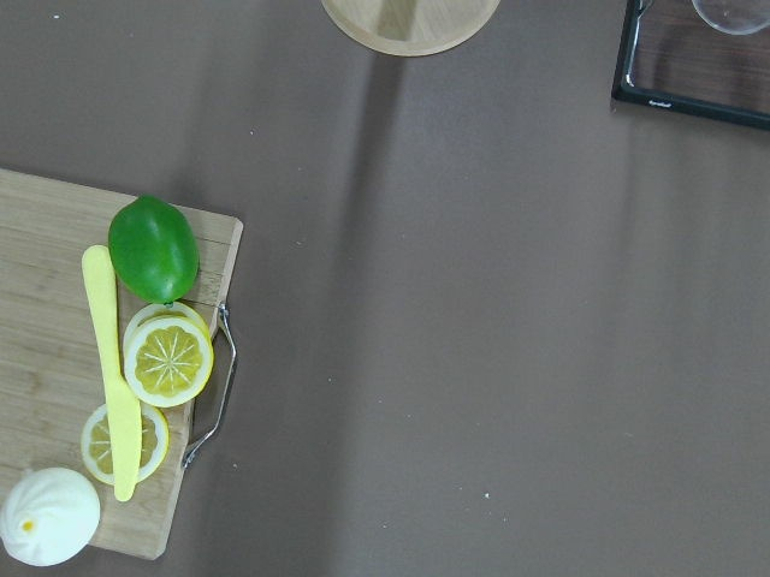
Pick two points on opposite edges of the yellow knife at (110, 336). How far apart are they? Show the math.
True span ≈ 16.9 cm
Opposite edges: (97, 245), (133, 492)
Apparent span = sqrt((133 - 97)^2 + (492 - 245)^2) = 250 px
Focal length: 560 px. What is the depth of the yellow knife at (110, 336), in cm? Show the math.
Distance = focal length * true span / apparent span = 560 * 16.9 / 250 = 37.9 cm
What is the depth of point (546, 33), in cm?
42.5
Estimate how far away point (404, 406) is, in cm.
39.2
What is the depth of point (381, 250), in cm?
40.6
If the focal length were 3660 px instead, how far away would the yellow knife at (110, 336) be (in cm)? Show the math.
Distance = focal length * true span / apparent span = 3660 * 16.9 / 250 = 247.4 cm
